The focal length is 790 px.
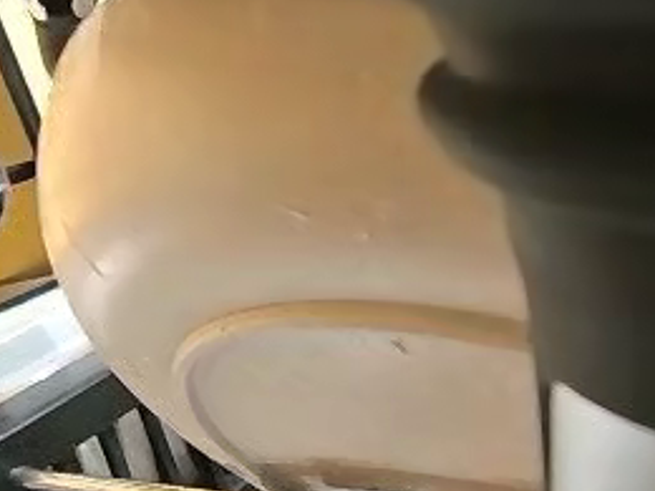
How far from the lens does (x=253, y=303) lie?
11.7cm

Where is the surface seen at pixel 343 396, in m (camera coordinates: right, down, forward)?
(0.002, 0.026, 0.134)

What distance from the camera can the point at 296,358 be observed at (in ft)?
0.416

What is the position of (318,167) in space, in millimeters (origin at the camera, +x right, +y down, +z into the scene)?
(-1, -10, 99)

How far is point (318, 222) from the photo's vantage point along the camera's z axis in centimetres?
10.4

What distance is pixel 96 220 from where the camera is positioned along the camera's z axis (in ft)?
0.379

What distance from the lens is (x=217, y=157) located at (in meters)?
0.102

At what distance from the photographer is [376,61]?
9.1 cm

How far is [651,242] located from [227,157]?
0.188ft

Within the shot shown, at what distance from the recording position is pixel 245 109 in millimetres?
98

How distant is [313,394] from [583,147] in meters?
0.088

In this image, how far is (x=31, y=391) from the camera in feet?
1.072

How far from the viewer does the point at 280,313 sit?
11.8cm

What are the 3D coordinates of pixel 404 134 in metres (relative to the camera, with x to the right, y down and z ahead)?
(0.009, -0.013, 0.095)
